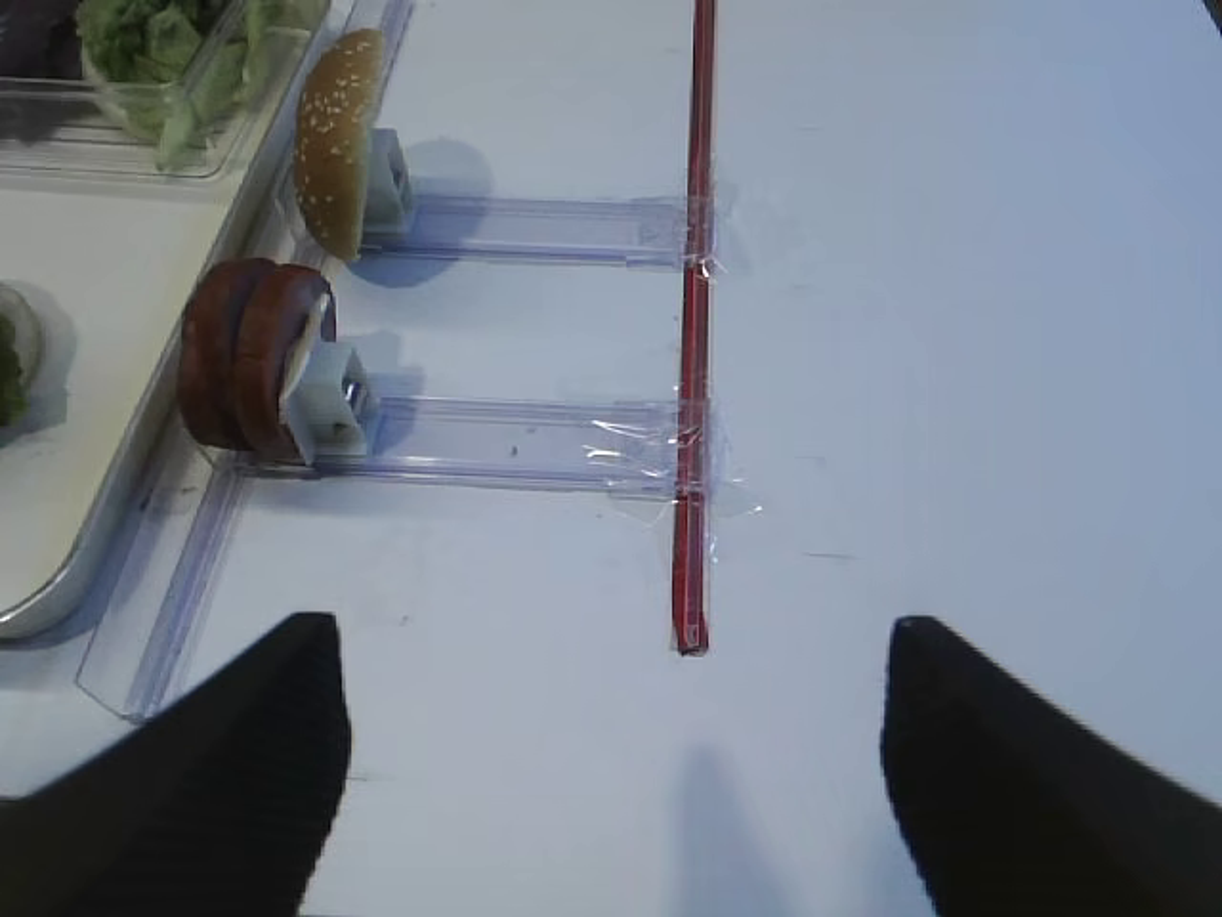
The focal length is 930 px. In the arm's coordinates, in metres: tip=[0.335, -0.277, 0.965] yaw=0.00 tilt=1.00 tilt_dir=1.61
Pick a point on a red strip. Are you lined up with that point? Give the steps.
Red strip: at (690, 562)
Spot straight below the gripper: (645, 909)
Gap right in the picture: about 0.017 m
Gap up in the picture: about 0.104 m
Picture right, in the arm's axes = (cos(yaw), sin(yaw)) = (cos(0.00), sin(0.00)) = (1.000, 0.000)
Picture up, in the arm's axes = (-sin(yaw), cos(yaw)) = (0.000, 1.000)
Move = gap right * picture right + gap up * picture up = 0.017 * (1.000, 0.000) + 0.104 * (0.000, 1.000) = (0.017, 0.104) m
Target = tip + move = (0.335, -0.277) + (0.017, 0.104) = (0.352, -0.173) m
Distance to move = sqrt(0.017^2 + 0.104^2) = 0.105 m
Lined up (within 0.02 m)? 0.105 >= 0.02, so no
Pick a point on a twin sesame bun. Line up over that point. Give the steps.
Twin sesame bun: at (337, 106)
Spot straight below the gripper: (645, 909)
Gap right in the picture: about -0.103 m
Gap up in the picture: about 0.241 m
Picture right, in the arm's axes = (cos(yaw), sin(yaw)) = (cos(0.00), sin(0.00)) = (1.000, 0.000)
Picture up, in the arm's axes = (-sin(yaw), cos(yaw)) = (0.000, 1.000)
Move = gap right * picture right + gap up * picture up = -0.103 * (1.000, 0.000) + 0.241 * (0.000, 1.000) = (-0.103, 0.241) m
Target = tip + move = (0.335, -0.277) + (-0.103, 0.241) = (0.232, -0.036) m
Distance to move = sqrt((-0.103)^2 + 0.241^2) = 0.262 m
Lined up to begin with (within 0.02 m)? 0.262 >= 0.02, so no
